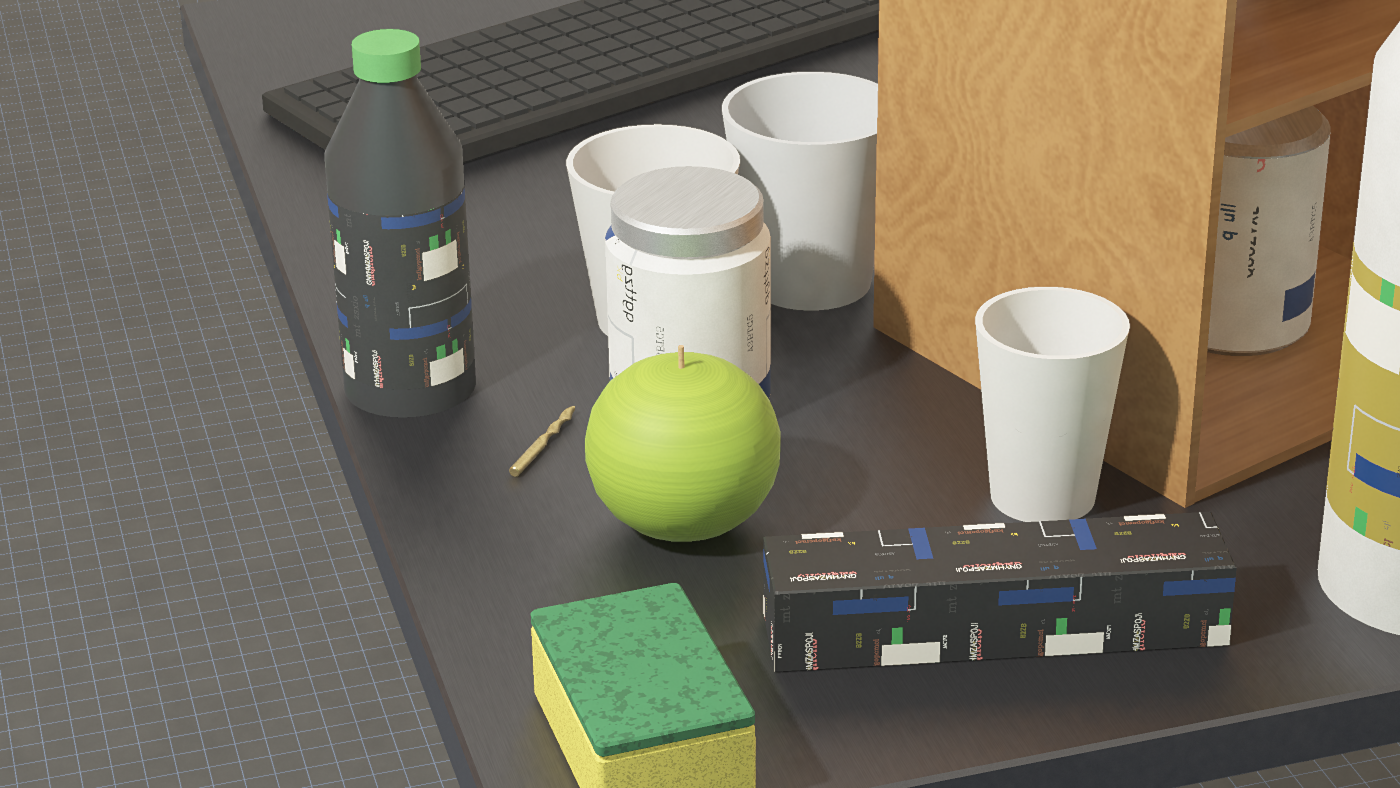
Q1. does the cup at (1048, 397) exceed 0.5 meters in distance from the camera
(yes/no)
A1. Yes

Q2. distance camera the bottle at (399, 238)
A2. 1.29 meters

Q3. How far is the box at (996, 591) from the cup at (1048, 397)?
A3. 0.11 meters

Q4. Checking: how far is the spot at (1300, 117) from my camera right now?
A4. 1.34 meters

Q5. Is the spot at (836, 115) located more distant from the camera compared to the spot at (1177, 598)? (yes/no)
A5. Yes

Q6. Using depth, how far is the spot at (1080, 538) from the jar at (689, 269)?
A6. 0.22 meters

